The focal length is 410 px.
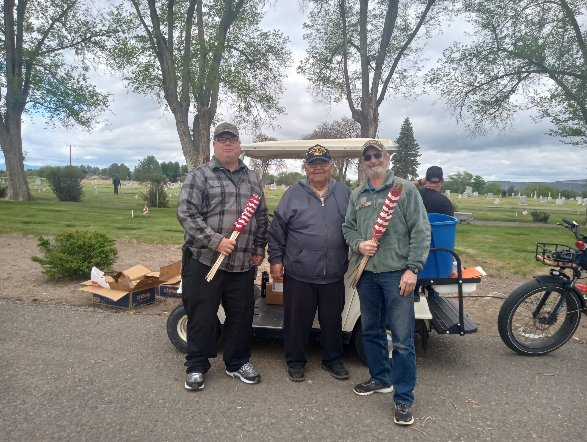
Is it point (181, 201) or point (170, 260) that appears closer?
point (181, 201)

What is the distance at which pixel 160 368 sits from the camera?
3.54m

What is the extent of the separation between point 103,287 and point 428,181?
161 inches

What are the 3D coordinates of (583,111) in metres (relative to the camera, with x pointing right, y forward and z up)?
(11.34, 16.22, 4.29)

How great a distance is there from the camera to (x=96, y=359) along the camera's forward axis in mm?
3676

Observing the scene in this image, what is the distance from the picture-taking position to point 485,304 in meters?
5.73

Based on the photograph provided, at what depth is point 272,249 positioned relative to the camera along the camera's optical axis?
3430mm

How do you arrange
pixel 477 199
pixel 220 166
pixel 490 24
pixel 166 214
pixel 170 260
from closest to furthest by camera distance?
pixel 220 166 → pixel 170 260 → pixel 490 24 → pixel 166 214 → pixel 477 199

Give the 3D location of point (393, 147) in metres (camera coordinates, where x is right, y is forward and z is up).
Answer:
(0.97, 4.02, 0.72)

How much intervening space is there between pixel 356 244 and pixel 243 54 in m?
16.0

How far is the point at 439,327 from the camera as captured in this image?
136 inches

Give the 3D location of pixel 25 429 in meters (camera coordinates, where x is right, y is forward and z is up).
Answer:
(-1.68, 2.60, -1.30)

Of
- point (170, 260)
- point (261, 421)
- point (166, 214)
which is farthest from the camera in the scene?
point (166, 214)

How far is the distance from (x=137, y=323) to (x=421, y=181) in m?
3.63

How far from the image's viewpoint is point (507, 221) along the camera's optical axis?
68.8ft

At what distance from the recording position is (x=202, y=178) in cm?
331

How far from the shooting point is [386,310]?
316 cm

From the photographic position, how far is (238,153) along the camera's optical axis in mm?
3404

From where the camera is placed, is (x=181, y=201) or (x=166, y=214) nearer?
(x=181, y=201)

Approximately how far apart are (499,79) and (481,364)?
15.5 metres

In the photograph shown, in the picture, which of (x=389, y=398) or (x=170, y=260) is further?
(x=170, y=260)

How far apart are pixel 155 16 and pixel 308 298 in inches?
610

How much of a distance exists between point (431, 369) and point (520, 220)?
858 inches
